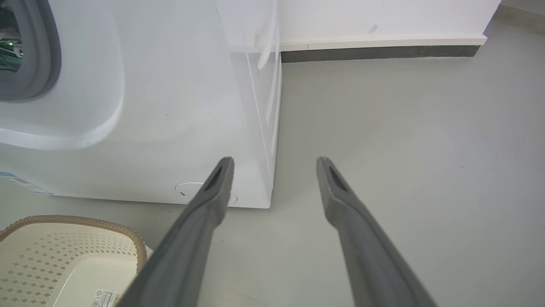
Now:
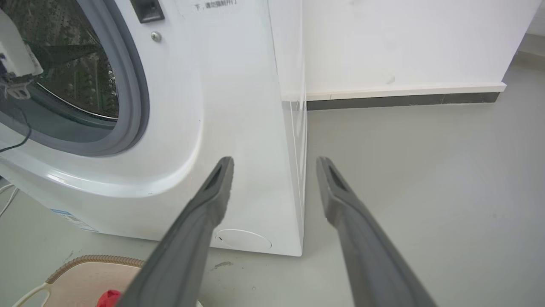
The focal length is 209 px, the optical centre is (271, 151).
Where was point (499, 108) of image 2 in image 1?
[478, 64]
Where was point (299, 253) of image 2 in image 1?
[267, 205]
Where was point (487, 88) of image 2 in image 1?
[468, 40]
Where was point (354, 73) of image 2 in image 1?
[333, 19]
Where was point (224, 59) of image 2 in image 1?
out of view
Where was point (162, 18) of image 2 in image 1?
out of view
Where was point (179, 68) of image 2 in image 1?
out of view
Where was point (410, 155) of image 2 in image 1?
[385, 109]
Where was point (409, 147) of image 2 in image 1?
[385, 100]
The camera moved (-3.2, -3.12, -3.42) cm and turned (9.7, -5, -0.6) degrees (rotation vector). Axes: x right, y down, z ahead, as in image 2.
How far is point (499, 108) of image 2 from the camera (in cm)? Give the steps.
Match in image 1: (478, 64)
Lens distortion: too large to triangulate
Estimated depth ≈ 68.4 cm
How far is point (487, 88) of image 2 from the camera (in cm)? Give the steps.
Match in image 1: (468, 40)
Lens distortion: too large to triangulate
Estimated depth ≈ 66.9 cm
